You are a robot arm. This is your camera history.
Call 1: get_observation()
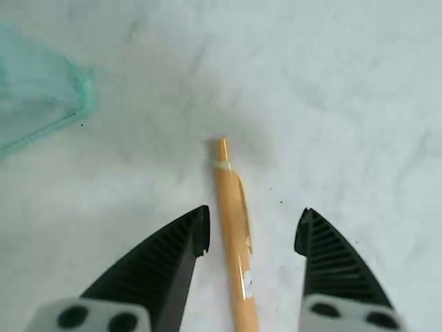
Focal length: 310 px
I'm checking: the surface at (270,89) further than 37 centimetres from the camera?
Nope.
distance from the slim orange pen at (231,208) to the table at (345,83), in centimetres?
9.3
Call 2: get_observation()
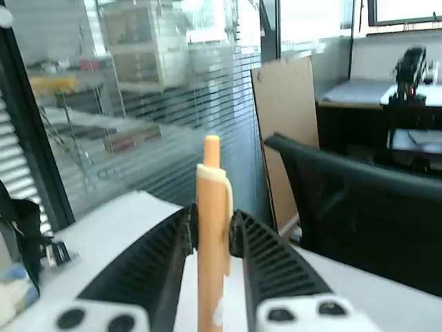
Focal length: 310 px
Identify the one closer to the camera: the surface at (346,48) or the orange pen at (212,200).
orange pen at (212,200)
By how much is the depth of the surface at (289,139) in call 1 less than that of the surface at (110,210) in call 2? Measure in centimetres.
57.7
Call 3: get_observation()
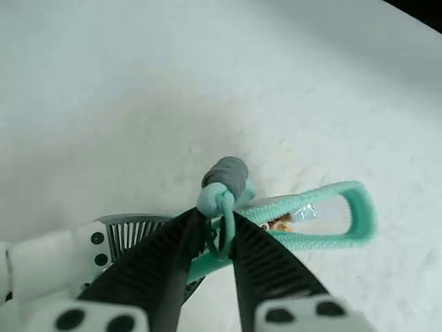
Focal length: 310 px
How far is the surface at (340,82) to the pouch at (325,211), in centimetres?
15.2
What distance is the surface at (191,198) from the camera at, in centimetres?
33.9
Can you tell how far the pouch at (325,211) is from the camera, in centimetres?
33.7
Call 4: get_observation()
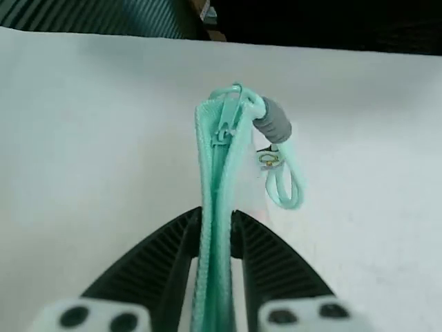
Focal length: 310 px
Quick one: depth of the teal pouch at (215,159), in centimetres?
14.1
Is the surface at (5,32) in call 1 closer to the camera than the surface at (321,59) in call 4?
Yep.
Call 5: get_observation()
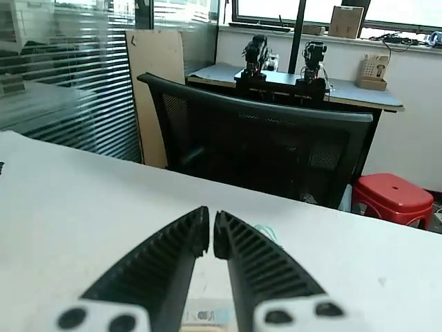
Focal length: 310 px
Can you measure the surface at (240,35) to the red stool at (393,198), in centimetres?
136.7
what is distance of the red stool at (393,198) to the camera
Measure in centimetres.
154.7
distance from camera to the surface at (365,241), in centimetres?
53.6
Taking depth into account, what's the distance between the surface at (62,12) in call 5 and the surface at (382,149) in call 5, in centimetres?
197.5
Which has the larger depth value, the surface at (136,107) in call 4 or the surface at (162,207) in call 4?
surface at (136,107) in call 4
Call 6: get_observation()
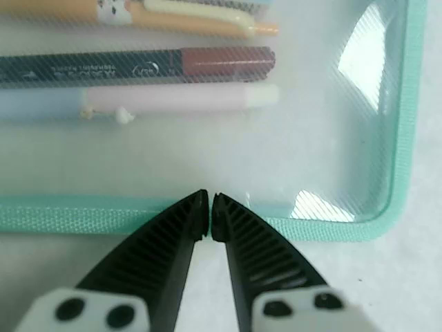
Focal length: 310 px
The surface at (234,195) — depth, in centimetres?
16.2
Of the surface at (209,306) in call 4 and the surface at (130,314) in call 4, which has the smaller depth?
surface at (130,314) in call 4
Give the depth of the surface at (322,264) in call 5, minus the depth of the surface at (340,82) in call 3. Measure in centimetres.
11.3
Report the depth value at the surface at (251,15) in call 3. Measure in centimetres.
38.2
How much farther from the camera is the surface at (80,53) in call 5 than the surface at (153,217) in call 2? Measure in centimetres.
30.9
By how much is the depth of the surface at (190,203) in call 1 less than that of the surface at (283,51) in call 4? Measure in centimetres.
23.6
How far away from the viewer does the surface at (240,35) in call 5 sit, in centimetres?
207.6
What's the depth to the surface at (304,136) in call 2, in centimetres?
134.7
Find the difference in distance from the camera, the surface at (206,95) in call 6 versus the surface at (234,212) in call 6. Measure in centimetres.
3.2
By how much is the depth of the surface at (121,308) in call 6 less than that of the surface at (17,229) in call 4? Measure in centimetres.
31.6
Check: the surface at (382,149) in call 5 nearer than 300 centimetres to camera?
Yep.
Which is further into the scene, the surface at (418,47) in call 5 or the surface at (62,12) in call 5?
surface at (418,47) in call 5
